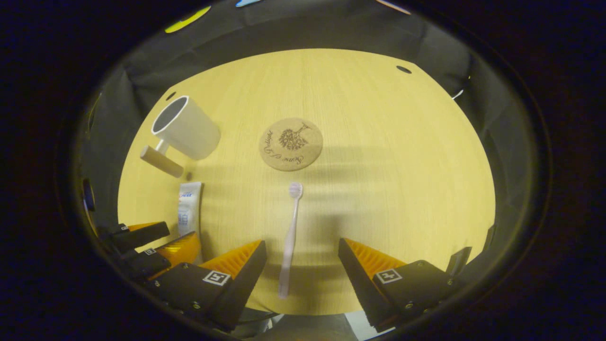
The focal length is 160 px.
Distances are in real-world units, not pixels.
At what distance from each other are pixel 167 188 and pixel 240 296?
0.28 m

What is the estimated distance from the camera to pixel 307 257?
170mm

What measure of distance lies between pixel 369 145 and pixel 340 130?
5.2cm

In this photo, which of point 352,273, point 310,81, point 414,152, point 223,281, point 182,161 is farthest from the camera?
point 310,81

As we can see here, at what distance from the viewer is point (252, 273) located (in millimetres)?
106

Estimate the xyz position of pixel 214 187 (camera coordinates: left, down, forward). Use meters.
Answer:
(0.127, 0.003, 0.209)

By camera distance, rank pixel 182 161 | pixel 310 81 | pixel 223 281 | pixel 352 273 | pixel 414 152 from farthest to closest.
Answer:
1. pixel 310 81
2. pixel 182 161
3. pixel 414 152
4. pixel 352 273
5. pixel 223 281

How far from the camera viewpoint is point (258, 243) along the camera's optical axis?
14.7cm

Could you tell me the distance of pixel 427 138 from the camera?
19.7 cm

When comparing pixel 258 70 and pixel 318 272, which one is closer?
pixel 318 272

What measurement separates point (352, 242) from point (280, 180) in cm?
12.4

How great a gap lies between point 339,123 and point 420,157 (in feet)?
0.48

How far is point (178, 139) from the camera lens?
15.6 cm

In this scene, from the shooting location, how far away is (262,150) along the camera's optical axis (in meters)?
0.22

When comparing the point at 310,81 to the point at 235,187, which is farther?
the point at 310,81

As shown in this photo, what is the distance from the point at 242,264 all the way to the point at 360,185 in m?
0.17

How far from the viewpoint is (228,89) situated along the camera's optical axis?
29.5cm

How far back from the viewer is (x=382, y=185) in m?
0.19

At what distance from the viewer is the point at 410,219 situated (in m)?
0.17

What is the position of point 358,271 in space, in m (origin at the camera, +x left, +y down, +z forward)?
(-0.043, 0.072, 0.092)

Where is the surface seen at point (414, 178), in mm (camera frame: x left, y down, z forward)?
(-167, -11, 183)

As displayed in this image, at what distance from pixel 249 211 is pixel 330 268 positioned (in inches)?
5.17

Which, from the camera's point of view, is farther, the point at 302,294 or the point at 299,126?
the point at 299,126
